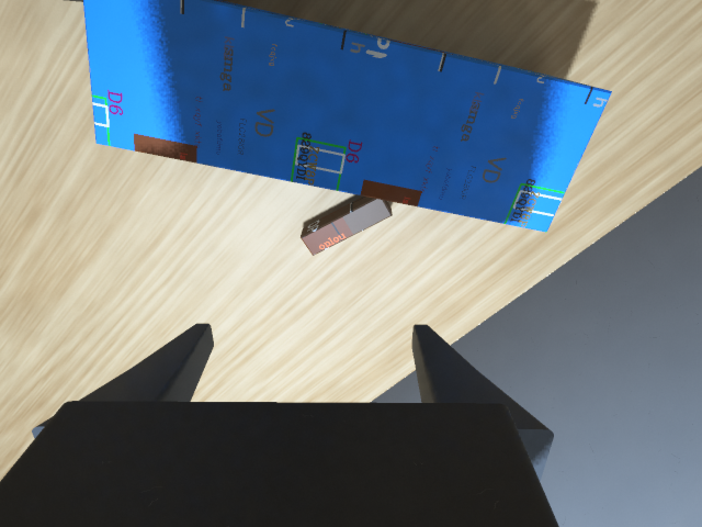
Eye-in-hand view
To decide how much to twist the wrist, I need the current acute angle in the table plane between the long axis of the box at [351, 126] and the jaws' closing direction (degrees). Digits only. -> 11
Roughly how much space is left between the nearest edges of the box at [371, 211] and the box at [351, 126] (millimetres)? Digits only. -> 16
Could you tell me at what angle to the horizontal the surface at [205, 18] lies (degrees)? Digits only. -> 0
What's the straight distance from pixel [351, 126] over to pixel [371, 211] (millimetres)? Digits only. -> 78
